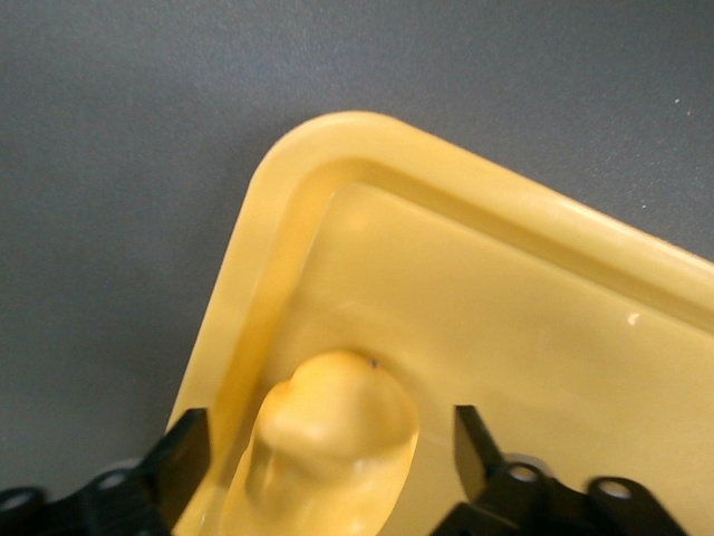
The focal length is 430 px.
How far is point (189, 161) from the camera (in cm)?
16.6
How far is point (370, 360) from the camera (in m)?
0.178
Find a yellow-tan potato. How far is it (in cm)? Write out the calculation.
Pixel: (334, 418)
Endpoints: (252, 429), (402, 488)
Apparent size = √((402 − 252)² + (488 − 429)²) = 161 px
Actual size ≈ 5.9 cm
Depth = focal length × actual size / apparent size = 430 × 5.9 / 161 = 15.8 cm
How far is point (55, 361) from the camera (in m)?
0.192
